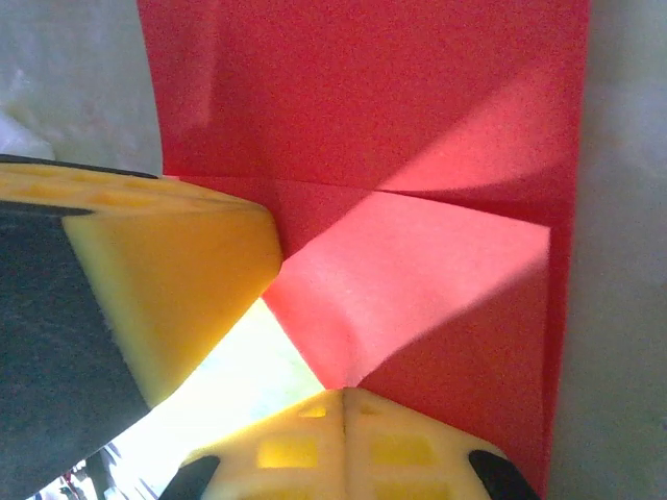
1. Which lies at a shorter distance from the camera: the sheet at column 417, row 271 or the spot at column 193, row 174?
sheet at column 417, row 271
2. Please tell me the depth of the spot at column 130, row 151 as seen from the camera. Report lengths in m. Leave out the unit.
0.124
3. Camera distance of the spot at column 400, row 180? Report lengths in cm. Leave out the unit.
6.8
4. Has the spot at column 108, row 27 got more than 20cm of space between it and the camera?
no
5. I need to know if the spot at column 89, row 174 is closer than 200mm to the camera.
yes
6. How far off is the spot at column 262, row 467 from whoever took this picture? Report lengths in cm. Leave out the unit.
6.2
